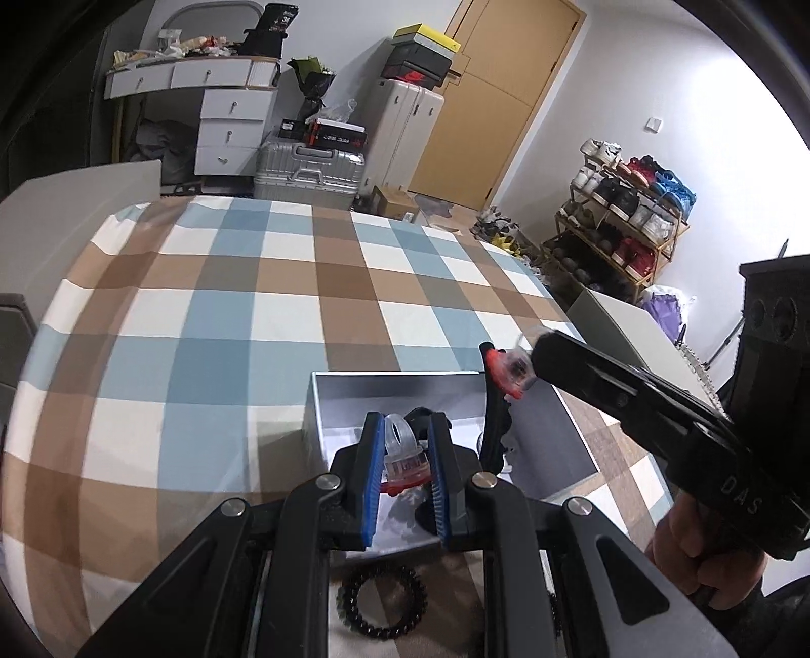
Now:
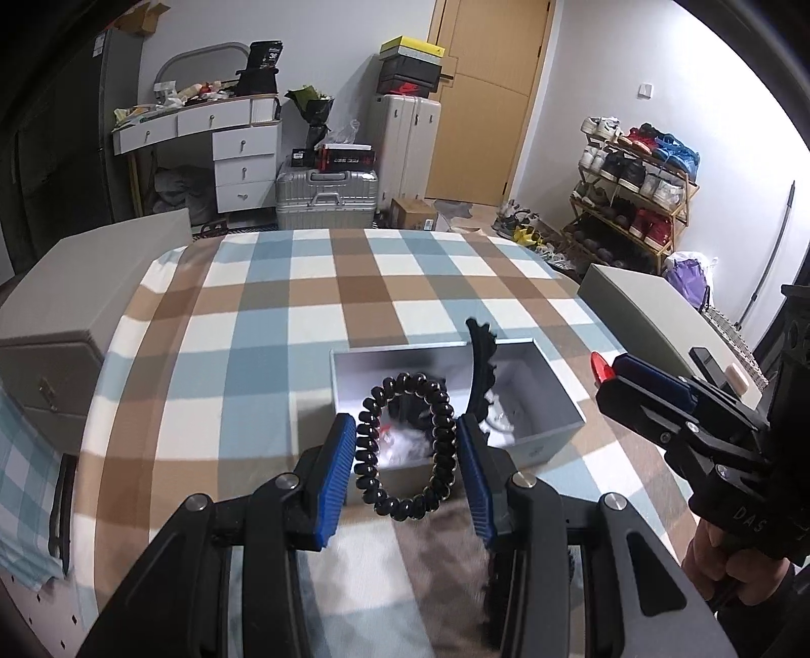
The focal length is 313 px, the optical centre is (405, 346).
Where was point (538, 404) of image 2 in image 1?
[541, 446]
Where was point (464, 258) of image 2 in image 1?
[457, 262]
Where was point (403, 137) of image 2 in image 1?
[398, 125]
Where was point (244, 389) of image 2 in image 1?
[192, 395]
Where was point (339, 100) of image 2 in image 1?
[340, 78]
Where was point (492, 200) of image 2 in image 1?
[473, 203]
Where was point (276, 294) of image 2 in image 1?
[242, 274]
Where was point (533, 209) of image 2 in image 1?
[515, 219]
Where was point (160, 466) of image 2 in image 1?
[88, 487]
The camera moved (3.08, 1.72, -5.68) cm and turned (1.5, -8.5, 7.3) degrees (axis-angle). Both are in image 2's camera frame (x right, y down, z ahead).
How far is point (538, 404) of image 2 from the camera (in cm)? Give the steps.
In image 1: (541, 446)
Lens distortion: too large to triangulate
Depth ≈ 26.3 cm
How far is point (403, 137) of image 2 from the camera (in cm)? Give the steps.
In image 1: (398, 125)
Lens distortion: too large to triangulate
Depth ≈ 133.0 cm
